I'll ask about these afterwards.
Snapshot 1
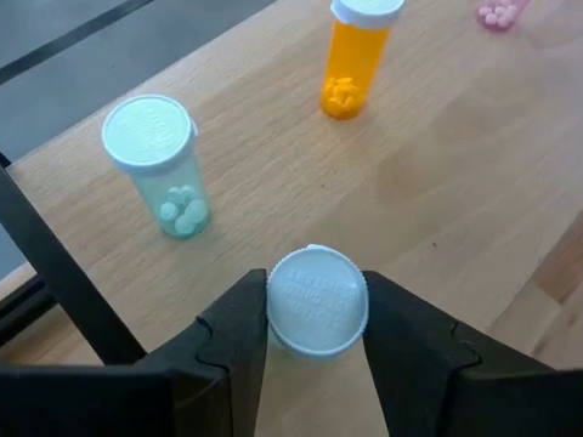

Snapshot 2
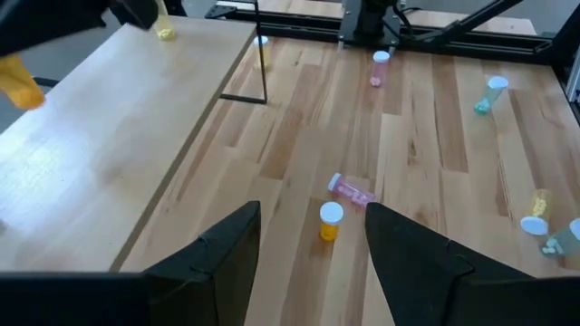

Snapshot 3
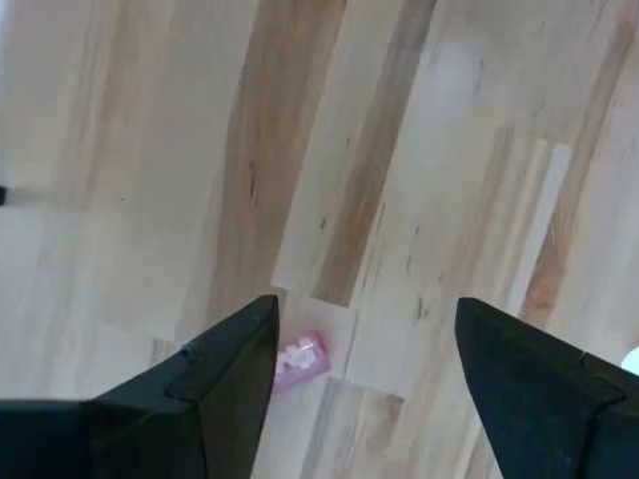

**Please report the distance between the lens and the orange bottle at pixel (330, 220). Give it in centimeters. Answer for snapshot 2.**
Maybe 33.2 cm.

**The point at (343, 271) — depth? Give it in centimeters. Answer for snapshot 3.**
Close to 23.3 cm.

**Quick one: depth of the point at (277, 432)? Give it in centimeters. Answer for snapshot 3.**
24.6 cm from the camera.

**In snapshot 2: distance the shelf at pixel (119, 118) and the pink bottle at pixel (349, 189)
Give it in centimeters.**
Estimated: 29.8 cm.

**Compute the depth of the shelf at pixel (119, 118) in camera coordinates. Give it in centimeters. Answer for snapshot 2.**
31.8 cm, roughly.

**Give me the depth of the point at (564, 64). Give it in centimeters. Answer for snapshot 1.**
22.2 cm, roughly.

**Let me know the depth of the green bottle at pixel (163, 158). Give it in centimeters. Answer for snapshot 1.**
11.2 cm from the camera.

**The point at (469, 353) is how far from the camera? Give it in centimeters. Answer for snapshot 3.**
About 9.7 cm.

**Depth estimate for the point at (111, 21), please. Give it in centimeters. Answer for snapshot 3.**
Maybe 23.4 cm.

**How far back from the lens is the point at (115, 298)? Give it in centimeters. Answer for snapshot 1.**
Around 15.4 cm.

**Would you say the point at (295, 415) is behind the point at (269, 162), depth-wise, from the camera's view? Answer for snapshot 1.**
No.

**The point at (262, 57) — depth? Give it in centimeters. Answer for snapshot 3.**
It's 22.8 cm away.

